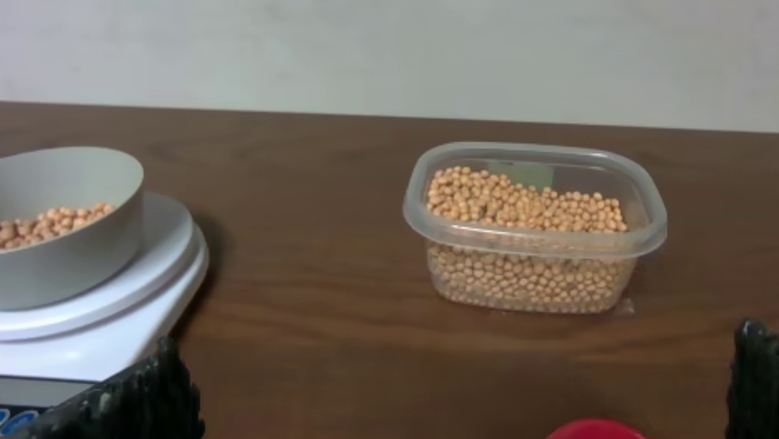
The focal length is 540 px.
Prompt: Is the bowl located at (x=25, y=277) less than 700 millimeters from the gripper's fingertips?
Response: yep

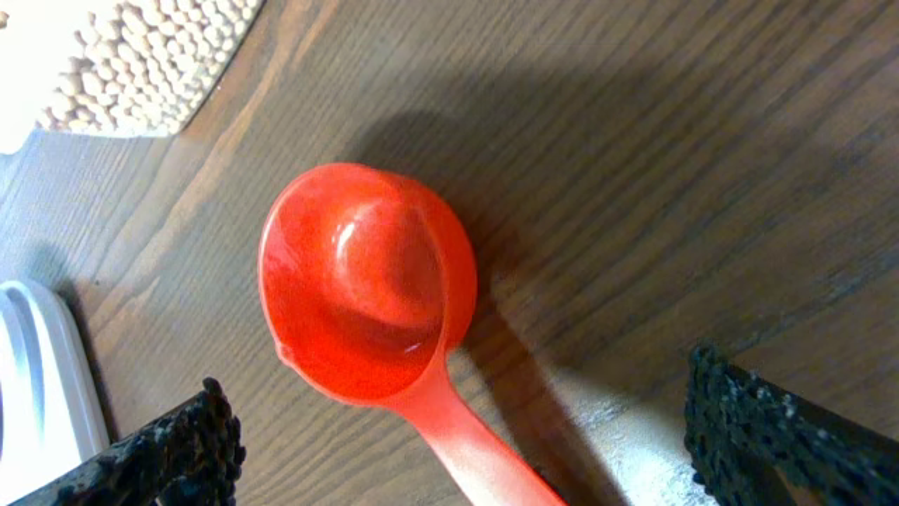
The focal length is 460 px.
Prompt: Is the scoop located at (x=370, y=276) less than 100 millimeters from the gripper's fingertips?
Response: yep

